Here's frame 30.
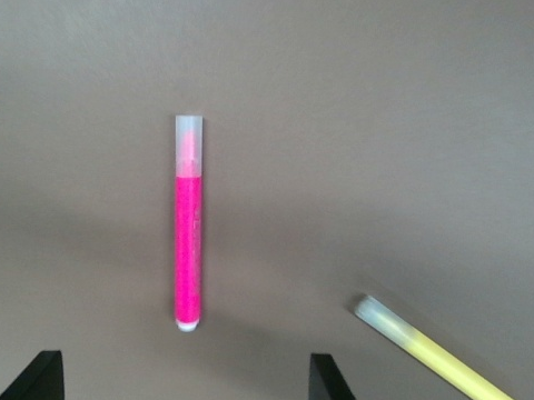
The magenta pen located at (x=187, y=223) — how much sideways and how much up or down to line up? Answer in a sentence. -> The gripper is lined up with the magenta pen located at (x=187, y=223) once it moves 0.8cm left and 4.0cm up.
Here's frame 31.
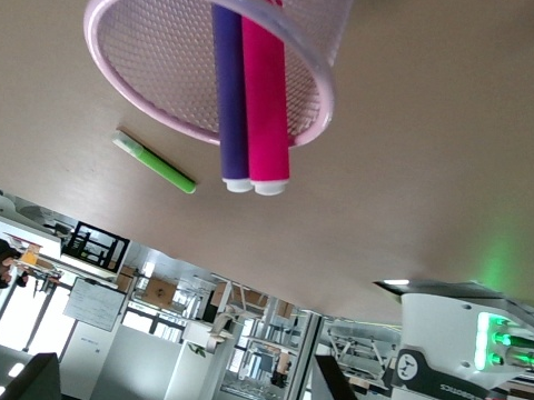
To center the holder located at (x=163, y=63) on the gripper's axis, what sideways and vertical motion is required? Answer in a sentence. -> For the TCP to aim directly at the holder located at (x=163, y=63), the required in-plane correction is 1.3cm left and 11.7cm up.
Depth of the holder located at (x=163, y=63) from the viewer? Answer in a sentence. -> Looking through the camera, the holder located at (x=163, y=63) is about 17.8cm away.
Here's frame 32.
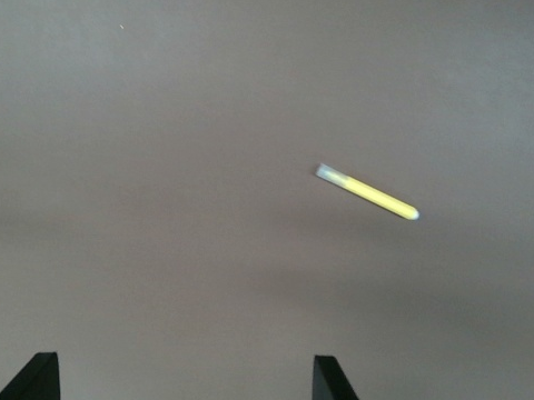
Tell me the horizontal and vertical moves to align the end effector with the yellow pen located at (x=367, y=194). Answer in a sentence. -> The end effector points straight at the yellow pen located at (x=367, y=194) after shifting 19.2cm right and 3.5cm up.
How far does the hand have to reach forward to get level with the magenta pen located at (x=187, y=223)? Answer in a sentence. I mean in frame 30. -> The fingertips would draw even with the magenta pen located at (x=187, y=223) after a forward move of 9.9cm.
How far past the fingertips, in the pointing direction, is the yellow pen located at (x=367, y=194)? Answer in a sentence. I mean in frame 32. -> The remaining forward travel before the fingers are even with the yellow pen located at (x=367, y=194) is 35.7cm.
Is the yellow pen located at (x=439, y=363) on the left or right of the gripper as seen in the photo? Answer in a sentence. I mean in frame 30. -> To reach the yellow pen located at (x=439, y=363), the hand has to go right.
